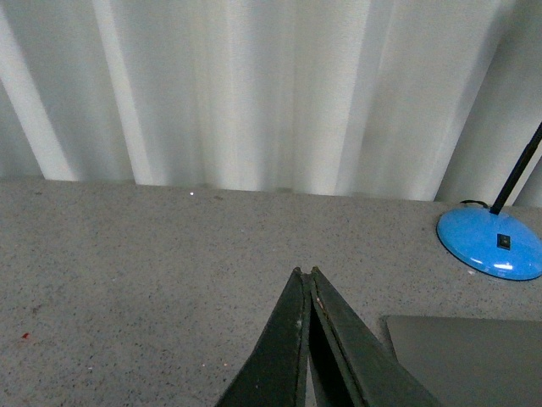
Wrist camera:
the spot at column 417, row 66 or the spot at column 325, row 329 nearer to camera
The spot at column 325, row 329
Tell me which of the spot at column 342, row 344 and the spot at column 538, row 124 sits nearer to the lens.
The spot at column 342, row 344
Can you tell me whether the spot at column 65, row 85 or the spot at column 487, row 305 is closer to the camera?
The spot at column 487, row 305
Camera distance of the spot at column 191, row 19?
42.8 cm
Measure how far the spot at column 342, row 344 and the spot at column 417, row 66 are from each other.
48.8 cm
